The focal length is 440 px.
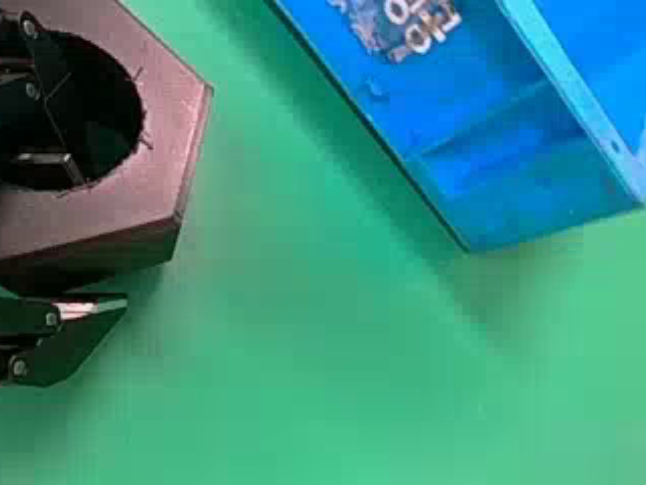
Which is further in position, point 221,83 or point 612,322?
point 612,322

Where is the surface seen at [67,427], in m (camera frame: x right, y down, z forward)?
(-0.090, 0.065, 0.148)

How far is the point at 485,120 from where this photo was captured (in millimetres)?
228

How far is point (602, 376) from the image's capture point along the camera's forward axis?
340mm

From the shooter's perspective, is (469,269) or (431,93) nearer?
(431,93)

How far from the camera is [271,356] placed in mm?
197

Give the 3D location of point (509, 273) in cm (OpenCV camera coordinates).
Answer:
(13.1, 2.2, 31.2)

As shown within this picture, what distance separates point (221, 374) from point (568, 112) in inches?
7.74

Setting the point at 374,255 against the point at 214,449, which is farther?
the point at 374,255

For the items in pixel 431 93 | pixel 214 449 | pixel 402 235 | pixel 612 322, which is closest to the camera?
pixel 214 449

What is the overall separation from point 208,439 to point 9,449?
6.9cm

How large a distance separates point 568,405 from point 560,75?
229mm

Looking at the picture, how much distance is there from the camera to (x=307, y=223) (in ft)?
0.749

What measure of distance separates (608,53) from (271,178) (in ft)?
1.026

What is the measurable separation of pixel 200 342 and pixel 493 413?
18.6 centimetres

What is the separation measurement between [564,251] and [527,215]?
140 millimetres

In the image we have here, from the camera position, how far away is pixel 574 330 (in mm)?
337

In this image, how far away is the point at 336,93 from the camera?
0.265 m

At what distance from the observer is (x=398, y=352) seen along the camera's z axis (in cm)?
23.9

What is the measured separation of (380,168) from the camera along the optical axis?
0.270 meters

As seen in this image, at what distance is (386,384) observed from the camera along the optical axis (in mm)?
229

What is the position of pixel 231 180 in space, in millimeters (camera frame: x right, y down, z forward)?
(-45, -30, 210)

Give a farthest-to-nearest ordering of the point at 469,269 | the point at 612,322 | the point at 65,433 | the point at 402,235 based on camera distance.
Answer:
the point at 612,322, the point at 469,269, the point at 402,235, the point at 65,433
